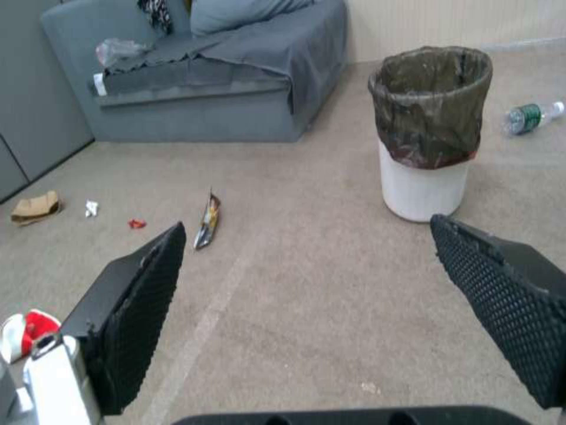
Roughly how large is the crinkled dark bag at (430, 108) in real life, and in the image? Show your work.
Actual span ≈ 27.7 cm
Opposite edges: (430, 47), (430, 169)
Span in pixels = 169 − 47 = 122 px
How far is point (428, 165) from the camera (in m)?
0.597
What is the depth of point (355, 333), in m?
0.524
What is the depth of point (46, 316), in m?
0.710
